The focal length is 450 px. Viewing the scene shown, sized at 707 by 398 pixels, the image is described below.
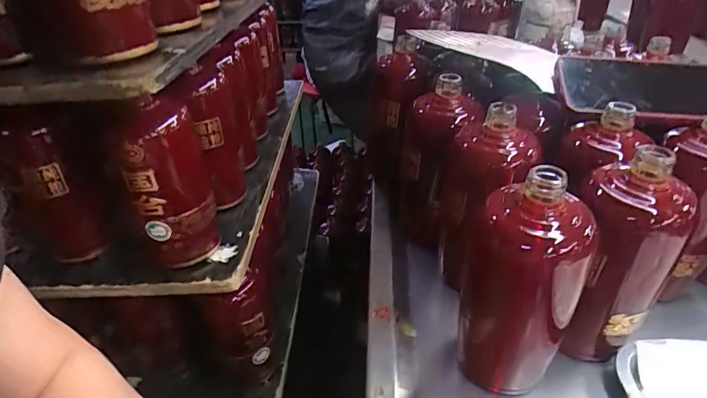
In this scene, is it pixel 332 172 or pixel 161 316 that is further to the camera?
pixel 332 172

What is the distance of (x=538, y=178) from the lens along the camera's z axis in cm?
29.8

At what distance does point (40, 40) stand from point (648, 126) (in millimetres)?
536

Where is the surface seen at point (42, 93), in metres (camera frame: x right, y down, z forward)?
(-0.229, -0.077, 0.329)

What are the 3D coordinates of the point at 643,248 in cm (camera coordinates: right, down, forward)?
(21.7, 3.7, 33.5)

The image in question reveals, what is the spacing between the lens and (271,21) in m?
0.764

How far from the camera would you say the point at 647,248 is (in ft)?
1.096

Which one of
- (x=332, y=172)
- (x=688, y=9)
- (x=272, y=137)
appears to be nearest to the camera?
(x=272, y=137)

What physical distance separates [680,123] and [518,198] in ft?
0.719

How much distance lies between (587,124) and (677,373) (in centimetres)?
23.0

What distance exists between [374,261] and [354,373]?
2.875 ft

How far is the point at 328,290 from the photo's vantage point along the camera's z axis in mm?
1367

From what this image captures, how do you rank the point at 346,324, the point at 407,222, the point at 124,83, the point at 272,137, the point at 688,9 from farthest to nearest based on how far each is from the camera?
1. the point at 346,324
2. the point at 688,9
3. the point at 272,137
4. the point at 407,222
5. the point at 124,83

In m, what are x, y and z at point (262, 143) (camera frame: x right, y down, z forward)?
(-0.139, -0.086, 0.686)

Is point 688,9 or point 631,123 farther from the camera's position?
point 688,9

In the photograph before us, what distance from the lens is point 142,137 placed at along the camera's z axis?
1.256 feet

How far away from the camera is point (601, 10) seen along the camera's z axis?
1.400 metres

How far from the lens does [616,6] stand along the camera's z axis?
1421mm

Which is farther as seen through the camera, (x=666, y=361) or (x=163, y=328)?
(x=163, y=328)

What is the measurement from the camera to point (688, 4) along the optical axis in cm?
95.3

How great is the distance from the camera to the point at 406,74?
0.563 m

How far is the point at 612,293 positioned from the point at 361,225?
0.913 meters

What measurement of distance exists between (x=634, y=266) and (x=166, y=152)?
40.6 centimetres
